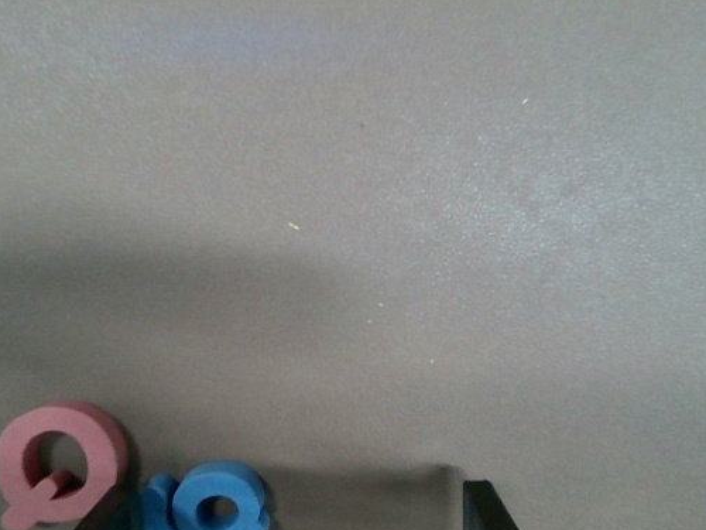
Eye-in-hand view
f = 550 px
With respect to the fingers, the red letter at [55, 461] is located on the left.
